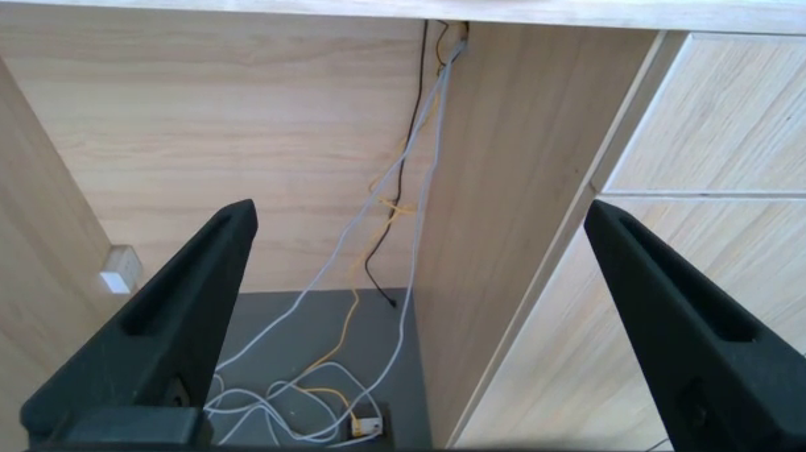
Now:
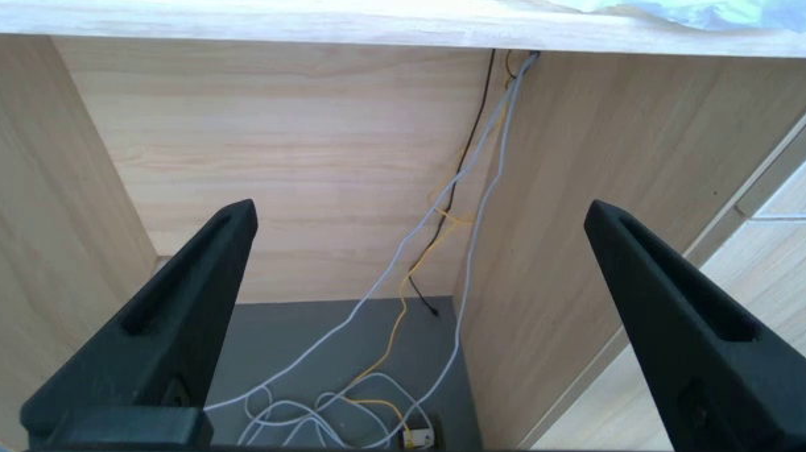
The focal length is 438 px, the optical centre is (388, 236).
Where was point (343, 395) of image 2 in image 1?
[295, 384]
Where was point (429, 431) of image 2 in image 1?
[378, 420]
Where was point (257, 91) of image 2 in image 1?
[193, 79]
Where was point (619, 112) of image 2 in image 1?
[516, 96]
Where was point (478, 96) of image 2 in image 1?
[414, 86]
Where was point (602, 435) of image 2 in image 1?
[529, 423]
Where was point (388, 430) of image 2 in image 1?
[336, 418]
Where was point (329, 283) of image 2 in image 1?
[286, 274]
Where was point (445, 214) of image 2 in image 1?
[391, 204]
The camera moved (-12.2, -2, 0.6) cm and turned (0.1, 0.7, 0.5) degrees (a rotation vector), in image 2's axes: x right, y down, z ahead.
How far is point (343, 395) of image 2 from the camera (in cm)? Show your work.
Same point in image 1: (295, 384)
Lens distortion: small
Corrected for the turn = (295, 384) rotated by (-0.1, -0.7, -0.5) degrees = (291, 386)
Parallax in x = 291 - 343 = -52 px
Pixels from centre = 291 - 388 = -97 px
Depth = (focal length × move right - pixels from centre × move ahead) / parallax = (438 × (-12.2) - (-97) × 0.6) / (-52) = (-5343.6 - (-58.2)) / (-52) = -5285.4 / (-52) = 101.6 cm
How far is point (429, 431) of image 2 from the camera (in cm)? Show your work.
Same point in image 1: (378, 420)
Lens distortion: small
Corrected for the turn = (378, 420) rotated by (-0.1, -0.7, -0.5) degrees = (374, 421)
Parallax in x = 374 - 429 = -55 px
Pixels from centre = 374 - 388 = -14 px
Depth = (focal length × move right - pixels from centre × move ahead) / parallax = (438 × (-12.2) - (-14) × 0.6) / (-55) = (-5343.6 - (-8.4)) / (-55) = -5335.2 / (-55) = 97.0 cm
